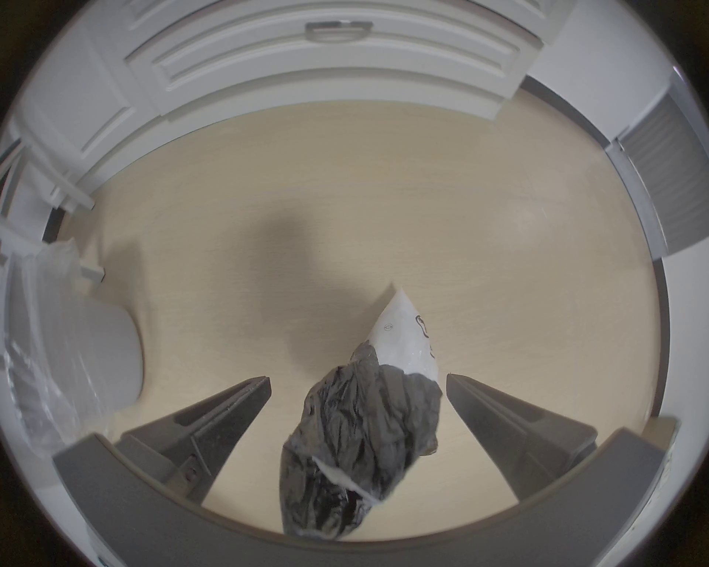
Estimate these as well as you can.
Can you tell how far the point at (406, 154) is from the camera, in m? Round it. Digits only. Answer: 0.28
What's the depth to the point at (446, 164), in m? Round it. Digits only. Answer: 0.29
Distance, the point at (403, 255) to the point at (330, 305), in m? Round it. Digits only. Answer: 0.11
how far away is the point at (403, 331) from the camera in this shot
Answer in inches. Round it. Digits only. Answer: 7
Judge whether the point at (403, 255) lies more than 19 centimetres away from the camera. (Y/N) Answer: Y.
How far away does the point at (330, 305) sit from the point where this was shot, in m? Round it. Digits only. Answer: 0.22
